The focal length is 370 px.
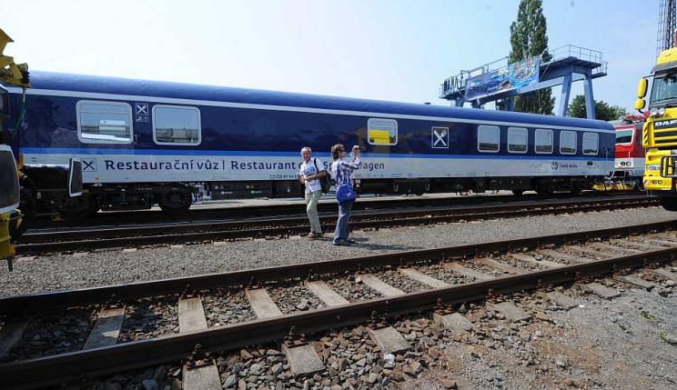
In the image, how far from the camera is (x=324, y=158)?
11.5m

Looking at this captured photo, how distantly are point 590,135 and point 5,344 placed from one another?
19.2 metres

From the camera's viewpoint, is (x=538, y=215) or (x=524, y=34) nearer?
(x=538, y=215)

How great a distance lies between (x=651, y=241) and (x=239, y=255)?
7.59 m

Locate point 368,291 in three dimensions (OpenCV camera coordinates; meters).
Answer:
(0.36, 1.13, 4.30)

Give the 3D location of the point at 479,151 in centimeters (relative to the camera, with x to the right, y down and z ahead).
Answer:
(520, -161, 1346)

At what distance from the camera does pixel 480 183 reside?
13729 mm

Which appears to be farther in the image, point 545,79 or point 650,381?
point 545,79

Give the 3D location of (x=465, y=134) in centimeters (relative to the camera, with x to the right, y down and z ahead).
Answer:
(461, -221, 1323)

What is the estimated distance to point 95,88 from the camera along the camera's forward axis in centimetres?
892

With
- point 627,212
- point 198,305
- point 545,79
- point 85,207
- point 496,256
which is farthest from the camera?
point 545,79

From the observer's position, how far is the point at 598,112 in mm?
48494

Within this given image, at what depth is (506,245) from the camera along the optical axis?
19.8 ft

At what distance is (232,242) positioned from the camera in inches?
272

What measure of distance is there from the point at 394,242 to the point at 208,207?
27.7 feet

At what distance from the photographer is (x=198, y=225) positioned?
802cm

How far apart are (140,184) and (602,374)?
389 inches

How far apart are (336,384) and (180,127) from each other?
8.71 m

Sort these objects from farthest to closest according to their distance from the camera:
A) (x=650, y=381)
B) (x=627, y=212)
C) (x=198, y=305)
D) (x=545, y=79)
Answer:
1. (x=545, y=79)
2. (x=627, y=212)
3. (x=198, y=305)
4. (x=650, y=381)

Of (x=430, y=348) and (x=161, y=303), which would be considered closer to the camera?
(x=430, y=348)

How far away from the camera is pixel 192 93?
979 cm

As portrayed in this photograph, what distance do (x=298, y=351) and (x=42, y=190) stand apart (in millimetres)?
5647

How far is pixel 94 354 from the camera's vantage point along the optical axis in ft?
8.82
